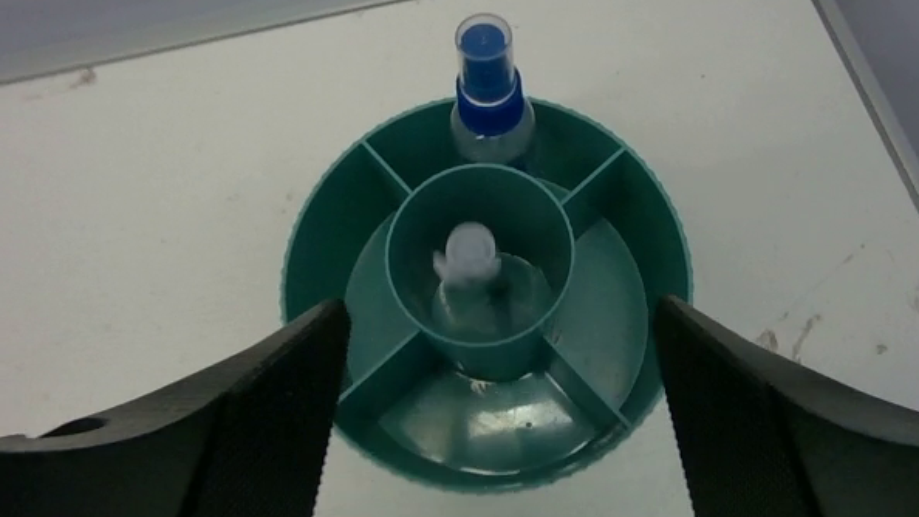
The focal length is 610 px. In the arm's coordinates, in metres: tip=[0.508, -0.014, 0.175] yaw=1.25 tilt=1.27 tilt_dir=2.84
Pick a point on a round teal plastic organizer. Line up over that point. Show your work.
Round teal plastic organizer: at (514, 410)
Going straight down, the gripper lands at: (511, 345)
Offset right in the image ≈ -0.002 m
Offset up in the image ≈ -0.013 m
Image right, in the arm's axes = (cos(yaw), sin(yaw)) = (cos(1.25), sin(1.25)) = (0.315, 0.949)
Image up, in the arm's axes = (-sin(yaw), cos(yaw)) = (-0.949, 0.315)
Move = offset right × image right + offset up × image up = -0.002 × (0.315, 0.949) + (-0.013) × (-0.949, 0.315) = (0.012, -0.006) m
Goal = tip + move = (0.508, -0.014) + (0.012, -0.006) = (0.520, -0.020) m
Length of the move = √(0.012² + (-0.006)²) = 0.013 m
Already lined up (within 0.02 m)? 0.013 < 0.02, so yes
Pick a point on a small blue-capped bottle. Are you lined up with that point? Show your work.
Small blue-capped bottle: at (492, 121)
Going straight down, the gripper lands at: (511, 345)
Offset right in the image ≈ -0.005 m
Offset up in the image ≈ 0.069 m
Image right, in the arm's axes = (cos(yaw), sin(yaw)) = (cos(1.25), sin(1.25)) = (0.315, 0.949)
Image up, in the arm's axes = (-sin(yaw), cos(yaw)) = (-0.949, 0.315)
Move = offset right × image right + offset up × image up = -0.005 × (0.315, 0.949) + 0.069 × (-0.949, 0.315) = (-0.067, 0.017) m
Goal = tip + move = (0.508, -0.014) + (-0.067, 0.017) = (0.441, 0.003) m
Length of the move = √((-0.067)² + 0.017²) = 0.069 m
Lined up (within 0.02 m)? 0.069 ≥ 0.02, so no
